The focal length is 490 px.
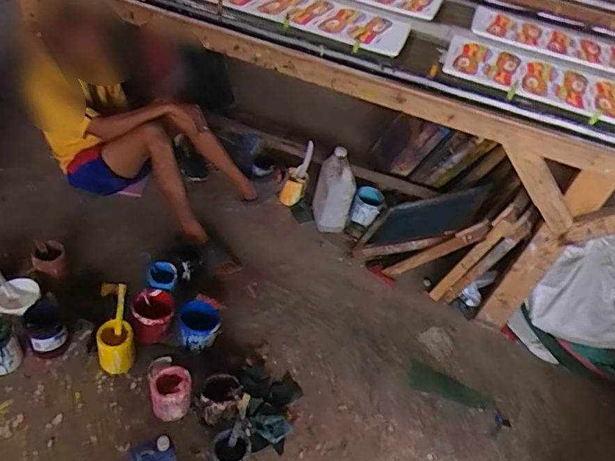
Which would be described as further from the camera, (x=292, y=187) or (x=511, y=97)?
(x=292, y=187)

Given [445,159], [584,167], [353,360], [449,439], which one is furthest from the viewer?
[445,159]

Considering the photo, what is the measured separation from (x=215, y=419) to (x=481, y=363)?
35.82 inches

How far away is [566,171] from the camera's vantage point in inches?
53.74

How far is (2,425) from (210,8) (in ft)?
4.483

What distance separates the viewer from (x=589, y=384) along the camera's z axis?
5.600 ft

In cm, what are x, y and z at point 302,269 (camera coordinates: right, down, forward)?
(-1.8, 14.9, 185.5)

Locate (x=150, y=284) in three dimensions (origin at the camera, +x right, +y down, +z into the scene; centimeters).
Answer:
(-49.9, 17.1, 152.7)

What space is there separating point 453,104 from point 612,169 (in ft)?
1.428

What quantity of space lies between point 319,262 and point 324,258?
0.102 feet

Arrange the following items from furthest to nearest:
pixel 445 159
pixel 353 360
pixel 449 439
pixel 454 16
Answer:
pixel 445 159 → pixel 454 16 → pixel 353 360 → pixel 449 439

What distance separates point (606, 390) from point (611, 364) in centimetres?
9.6

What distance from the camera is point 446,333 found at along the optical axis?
173.8 cm

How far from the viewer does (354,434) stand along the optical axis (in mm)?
1412

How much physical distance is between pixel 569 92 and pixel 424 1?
737mm

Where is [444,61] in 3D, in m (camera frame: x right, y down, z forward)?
(0.412, -0.507, 1.500)

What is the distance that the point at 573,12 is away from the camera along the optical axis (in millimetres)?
2132

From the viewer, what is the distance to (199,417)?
136.6 cm

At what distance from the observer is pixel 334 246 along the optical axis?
198.7 cm

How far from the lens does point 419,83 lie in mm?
1358

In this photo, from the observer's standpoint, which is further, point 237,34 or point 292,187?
point 292,187

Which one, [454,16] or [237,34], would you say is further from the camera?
[454,16]

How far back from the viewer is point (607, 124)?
1299 mm
